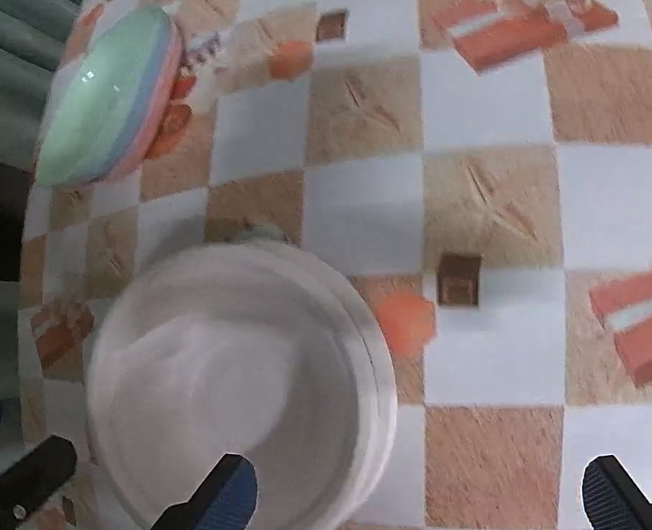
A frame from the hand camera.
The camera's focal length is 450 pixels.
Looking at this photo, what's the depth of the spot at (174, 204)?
About 0.275 meters.
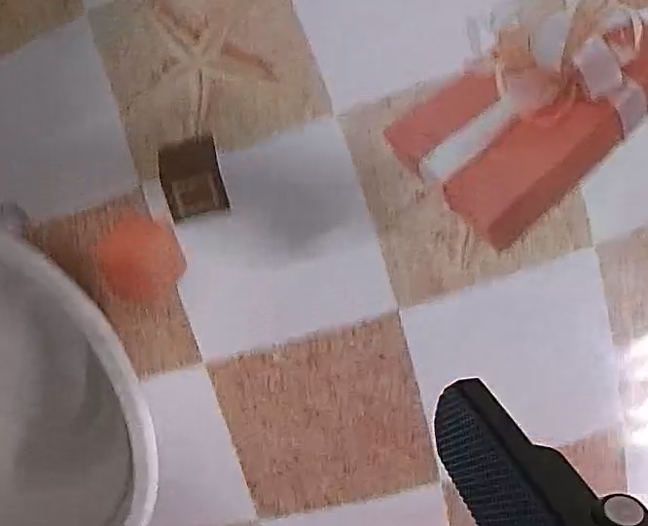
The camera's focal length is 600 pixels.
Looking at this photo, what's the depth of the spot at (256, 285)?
About 0.185 meters.
